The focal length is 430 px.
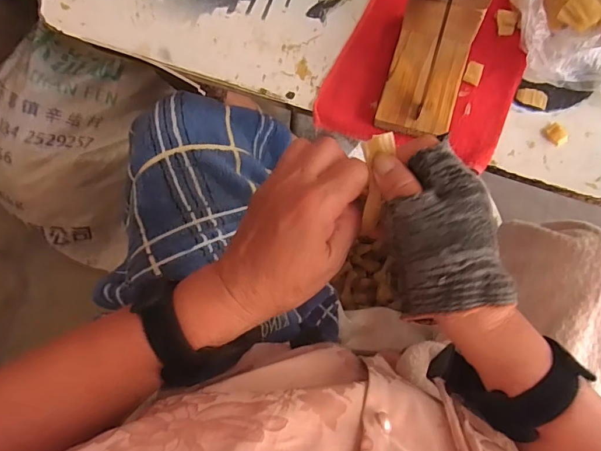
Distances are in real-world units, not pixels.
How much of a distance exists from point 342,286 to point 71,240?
0.578 metres

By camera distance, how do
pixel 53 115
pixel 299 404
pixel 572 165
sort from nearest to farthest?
pixel 299 404 < pixel 572 165 < pixel 53 115

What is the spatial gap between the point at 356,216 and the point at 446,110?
5.33 inches

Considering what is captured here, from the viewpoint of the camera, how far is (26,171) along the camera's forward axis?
0.734m

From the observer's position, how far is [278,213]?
26.2 centimetres

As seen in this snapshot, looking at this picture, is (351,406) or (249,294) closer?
(351,406)

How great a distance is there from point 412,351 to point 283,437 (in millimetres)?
227

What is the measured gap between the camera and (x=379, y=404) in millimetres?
246

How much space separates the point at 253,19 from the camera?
40.1cm

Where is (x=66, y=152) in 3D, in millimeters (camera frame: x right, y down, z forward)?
(-379, -120, 731)

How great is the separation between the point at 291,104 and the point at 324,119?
3.5 cm

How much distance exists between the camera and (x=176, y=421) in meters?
0.210

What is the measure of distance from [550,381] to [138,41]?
43.0 centimetres

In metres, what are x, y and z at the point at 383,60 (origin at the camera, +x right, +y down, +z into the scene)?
(0.074, -0.145, 0.370)

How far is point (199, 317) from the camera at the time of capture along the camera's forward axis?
0.875ft

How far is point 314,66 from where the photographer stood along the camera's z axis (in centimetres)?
38.3

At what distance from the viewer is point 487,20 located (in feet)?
1.191

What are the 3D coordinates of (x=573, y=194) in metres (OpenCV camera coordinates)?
(0.224, -0.025, 0.333)

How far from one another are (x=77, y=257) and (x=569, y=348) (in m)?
0.830

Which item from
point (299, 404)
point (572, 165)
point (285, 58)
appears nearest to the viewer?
point (299, 404)

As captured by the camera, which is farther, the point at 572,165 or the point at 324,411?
the point at 572,165

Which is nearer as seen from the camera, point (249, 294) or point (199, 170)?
point (249, 294)

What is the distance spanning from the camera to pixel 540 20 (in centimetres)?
32.0
